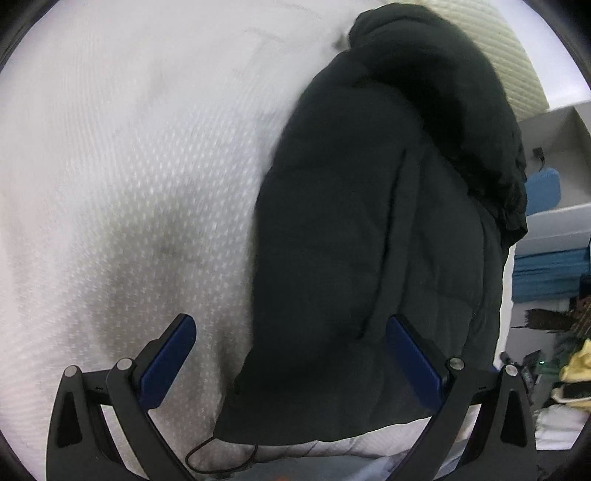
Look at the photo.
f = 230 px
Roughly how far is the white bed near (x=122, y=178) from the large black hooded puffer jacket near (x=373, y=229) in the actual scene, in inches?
7.5

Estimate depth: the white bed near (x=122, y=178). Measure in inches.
5.0

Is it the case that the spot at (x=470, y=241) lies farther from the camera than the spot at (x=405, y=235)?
Yes.

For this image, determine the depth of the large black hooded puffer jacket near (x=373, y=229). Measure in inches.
6.2

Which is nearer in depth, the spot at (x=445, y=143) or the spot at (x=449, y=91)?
spot at (x=449, y=91)

